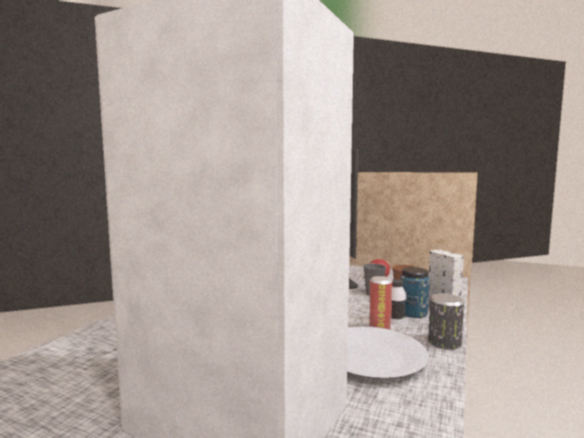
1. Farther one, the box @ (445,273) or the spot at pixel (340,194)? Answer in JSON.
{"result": "box @ (445,273)"}
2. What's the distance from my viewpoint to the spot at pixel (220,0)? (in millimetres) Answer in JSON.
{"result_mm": 438}
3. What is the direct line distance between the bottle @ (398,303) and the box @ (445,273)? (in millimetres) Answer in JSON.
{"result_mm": 178}
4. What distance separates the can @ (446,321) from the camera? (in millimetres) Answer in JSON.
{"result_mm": 869}
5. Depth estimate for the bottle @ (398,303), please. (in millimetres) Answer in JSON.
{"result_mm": 1009}
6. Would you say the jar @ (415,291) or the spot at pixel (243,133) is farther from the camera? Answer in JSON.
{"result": "jar @ (415,291)"}
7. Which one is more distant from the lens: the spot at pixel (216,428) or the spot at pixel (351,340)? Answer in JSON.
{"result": "spot at pixel (351,340)"}
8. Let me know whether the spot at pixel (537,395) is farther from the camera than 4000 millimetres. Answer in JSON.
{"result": false}
